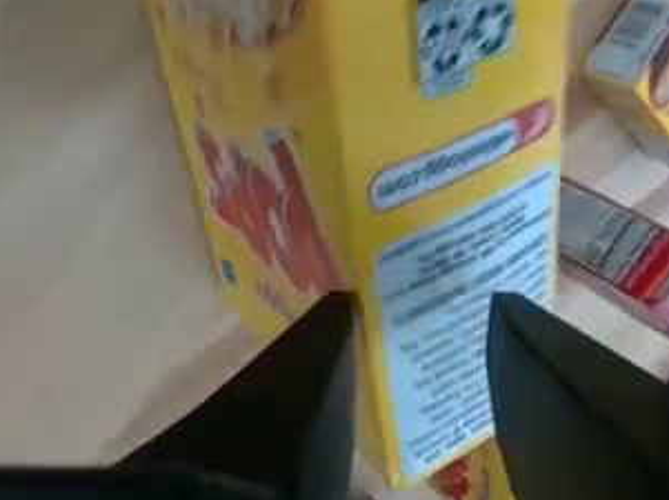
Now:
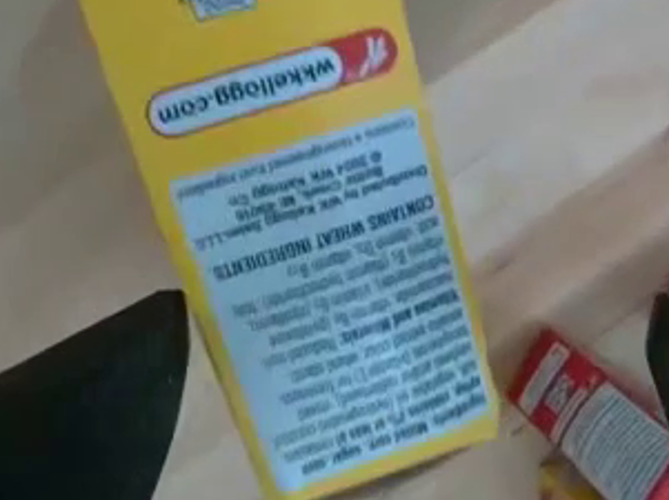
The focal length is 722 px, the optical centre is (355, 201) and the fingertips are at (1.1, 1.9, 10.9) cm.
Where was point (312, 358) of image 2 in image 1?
[450, 375]
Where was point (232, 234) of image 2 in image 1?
[413, 287]
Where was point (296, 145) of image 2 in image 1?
[475, 206]
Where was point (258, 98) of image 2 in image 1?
[456, 169]
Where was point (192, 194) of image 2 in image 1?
[391, 257]
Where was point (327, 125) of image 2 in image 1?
[499, 186]
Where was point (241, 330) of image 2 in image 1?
[404, 362]
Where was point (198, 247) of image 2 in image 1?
[387, 302]
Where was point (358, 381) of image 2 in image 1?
[477, 385]
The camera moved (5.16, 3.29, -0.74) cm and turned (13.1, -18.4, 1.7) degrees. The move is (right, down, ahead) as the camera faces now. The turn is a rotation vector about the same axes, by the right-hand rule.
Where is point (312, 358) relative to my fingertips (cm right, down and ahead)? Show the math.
In image 1: (450, 375)
Lens distortion: small
With the camera's turn undone = (450, 375) rotated by (-13.1, 18.4, -1.7) degrees = (738, 588)
Shift in x = 738 - 312 = 426 px
Pixels from centre = 738 - 355 = 383 px
Depth = (focal length · move right - pixels from centre · move ahead) / shift = (722 · 5.16 - 383 · (-0.74)) / 426 = (3725.52 - (-283.42)) / 426 = 4008.94 / 426 = 9.4 cm
Right of the camera = (x - centre x) · depth / focal length = (312 - 355) · 9.4 / 722 = -0.6 cm
Down from the camera = (y - centre y) · depth / focal length = (358 - 201) · 9.4 / 722 = 2.0 cm
From the fingertips = (right, down, depth) - fingertips = (-0.6, 2.0, 9.4) - (1.1, 1.9, 10.9) = (-1.7, 0.1, -1.5) cm
Between the fingers? yes
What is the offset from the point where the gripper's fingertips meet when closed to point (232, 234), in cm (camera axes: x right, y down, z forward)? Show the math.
In image 1: (413, 287)
Lens distortion: small
With the camera's turn undone = (413, 287) rotated by (-13.1, 18.4, -1.7) degrees = (679, 473)
Shift in x = 679 - 232 = 447 px
Pixels from centre = 679 - 355 = 324 px
Depth = (focal length · move right - pixels from centre · move ahead) / shift = (722 · 5.16 - 324 · (-0.74)) / 447 = (3725.52 - (-239.76)) / 447 = 3965.28 / 447 = 8.9 cm
Right of the camera = (x - centre x) · depth / focal length = (232 - 355) · 8.9 / 722 = -1.5 cm
Down from the camera = (y - centre y) · depth / focal length = (234 - 201) · 8.9 / 722 = 0.4 cm
From the fingertips = (right, down, depth) - fingertips = (-1.5, 0.4, 8.9) - (1.1, 1.9, 10.9) = (-2.6, -1.5, -2.0) cm
Between the fingers? no
